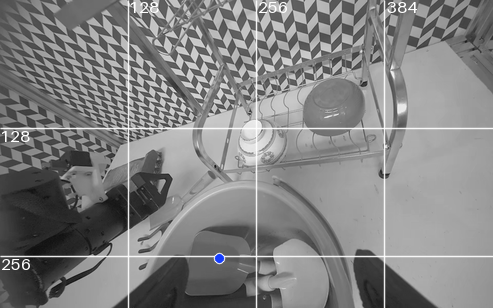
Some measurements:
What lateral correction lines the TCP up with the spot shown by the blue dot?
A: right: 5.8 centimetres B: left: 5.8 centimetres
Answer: B
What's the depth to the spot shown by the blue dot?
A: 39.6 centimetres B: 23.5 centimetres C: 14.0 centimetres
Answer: B
